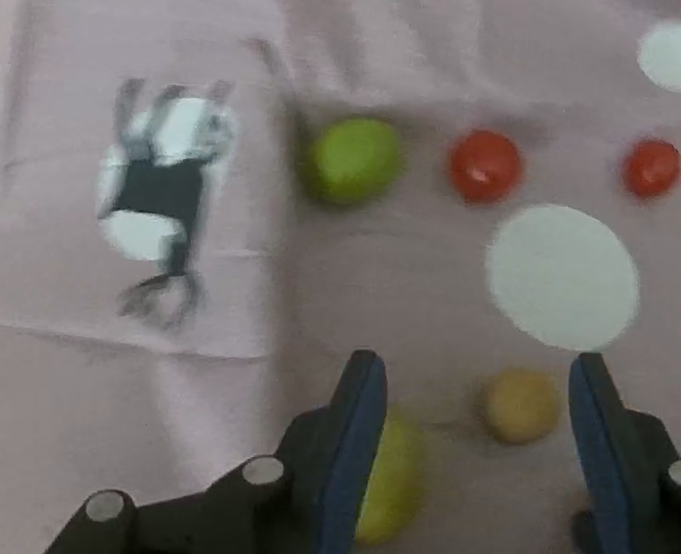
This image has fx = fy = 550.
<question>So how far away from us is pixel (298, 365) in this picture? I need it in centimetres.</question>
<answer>19 cm</answer>
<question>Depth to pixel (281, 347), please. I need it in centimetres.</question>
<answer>17 cm</answer>
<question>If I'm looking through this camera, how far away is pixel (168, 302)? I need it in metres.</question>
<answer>0.20 m</answer>
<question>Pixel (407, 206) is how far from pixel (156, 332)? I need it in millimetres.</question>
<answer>116 mm</answer>
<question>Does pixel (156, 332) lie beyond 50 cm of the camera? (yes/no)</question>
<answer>no</answer>
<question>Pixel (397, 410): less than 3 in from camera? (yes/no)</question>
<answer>no</answer>
